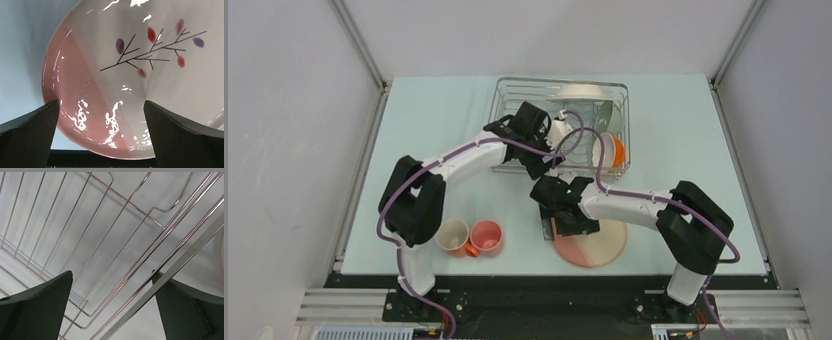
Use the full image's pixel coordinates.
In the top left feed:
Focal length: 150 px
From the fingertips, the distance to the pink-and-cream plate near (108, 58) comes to 0.05 m.
